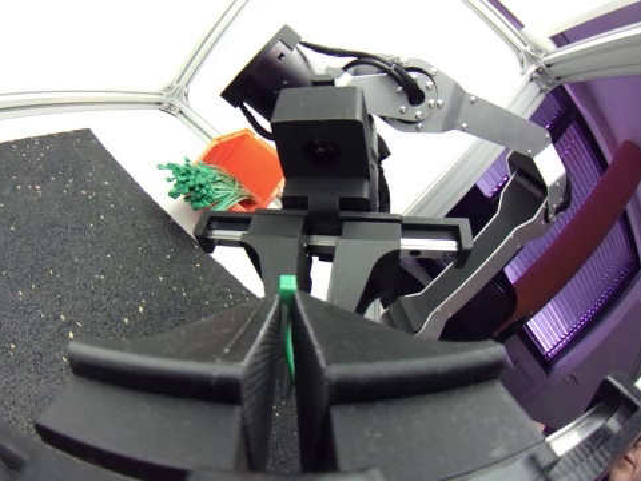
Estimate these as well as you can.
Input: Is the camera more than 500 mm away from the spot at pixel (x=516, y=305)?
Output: yes
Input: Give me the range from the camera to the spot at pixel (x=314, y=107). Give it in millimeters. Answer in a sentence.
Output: From the lens, the spot at pixel (x=314, y=107) is about 126 mm away.
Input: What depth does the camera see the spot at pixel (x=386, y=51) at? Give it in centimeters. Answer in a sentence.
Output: From the viewpoint of this photo, the spot at pixel (x=386, y=51) is 62.1 cm away.
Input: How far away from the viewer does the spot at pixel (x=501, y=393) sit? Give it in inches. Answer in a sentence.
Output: From the viewpoint of this photo, the spot at pixel (x=501, y=393) is 1.5 in away.
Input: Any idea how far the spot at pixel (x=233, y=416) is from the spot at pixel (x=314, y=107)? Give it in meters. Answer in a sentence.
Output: Going straight from the spot at pixel (x=233, y=416) to the spot at pixel (x=314, y=107) covers 0.124 m.
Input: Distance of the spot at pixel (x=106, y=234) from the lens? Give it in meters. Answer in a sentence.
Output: From the viewpoint of this photo, the spot at pixel (x=106, y=234) is 0.310 m away.
